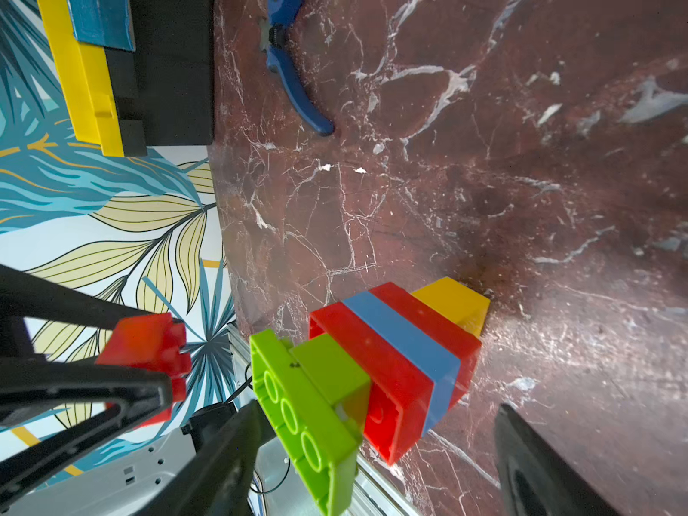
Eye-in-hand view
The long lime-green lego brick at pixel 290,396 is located 3.2 cm from the end effector's fingertips.
